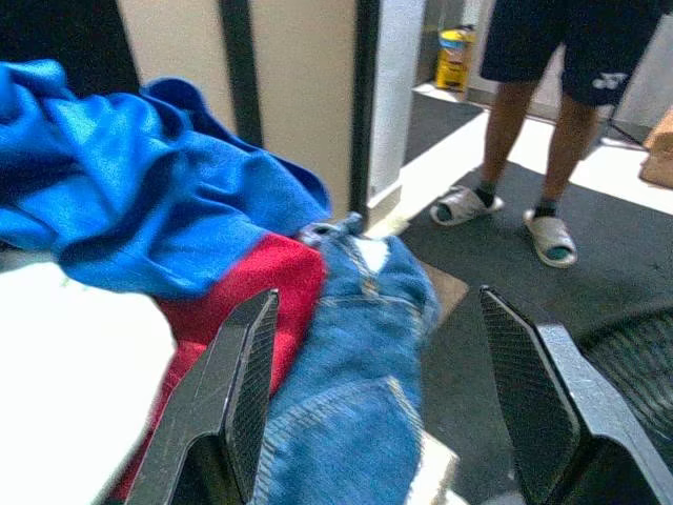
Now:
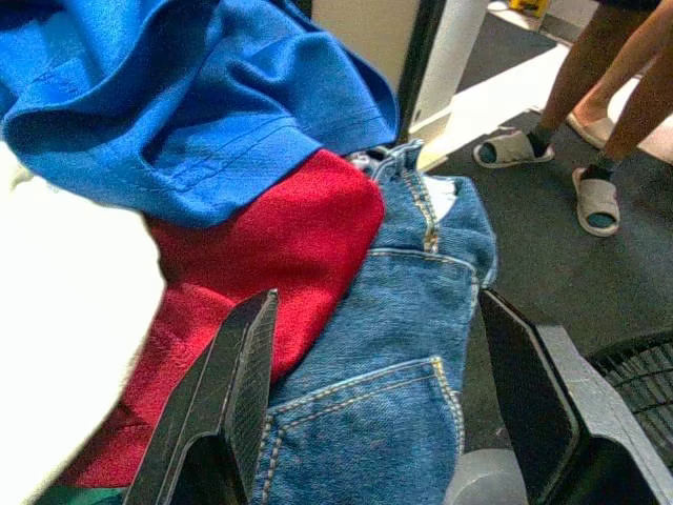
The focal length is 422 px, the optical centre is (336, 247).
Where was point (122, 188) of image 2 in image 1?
[135, 280]
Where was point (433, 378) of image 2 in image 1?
[389, 393]
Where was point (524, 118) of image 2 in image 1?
[471, 176]
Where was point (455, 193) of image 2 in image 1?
[388, 249]
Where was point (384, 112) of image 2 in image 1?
[318, 198]
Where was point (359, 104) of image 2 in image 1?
[296, 196]
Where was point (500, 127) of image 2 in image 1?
[450, 188]
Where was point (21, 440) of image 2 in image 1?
[84, 459]
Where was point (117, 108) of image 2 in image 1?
[126, 229]
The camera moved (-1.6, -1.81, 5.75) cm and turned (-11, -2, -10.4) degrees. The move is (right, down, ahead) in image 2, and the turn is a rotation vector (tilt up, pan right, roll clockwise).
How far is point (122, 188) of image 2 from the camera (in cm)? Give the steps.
In image 1: (135, 280)
Lens distortion: small
With the camera's turn undone = (135, 280) rotated by (11, 2, 10.4) degrees = (155, 164)
Disparity in x = 155 - 122 = 33 px
Pixels from centre = 155 - 336 = -181 px
Depth = (focal length * move right - pixels from centre * move ahead) / disparity = (422 * (-1.6) - (-181) * 5.75) / 33 = (-675.2 - (-1040.75)) / 33 = 365.55 / 33 = 11.1 cm
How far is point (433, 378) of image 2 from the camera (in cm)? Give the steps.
In image 1: (389, 393)
Lens distortion: small
With the camera's turn undone = (389, 393) rotated by (11, 2, 10.4) degrees = (382, 316)
Disparity in y = 316 - 378 = -62 px
Pixels from centre = 316 - 247 = 69 px
Depth = (focal length * move down - pixels from centre * move ahead) / disparity = (422 * (-1.81) - 69 * 5.75) / (-62) = (-763.82 - 396.75) / (-62) = -1160.57 / (-62) = 18.7 cm
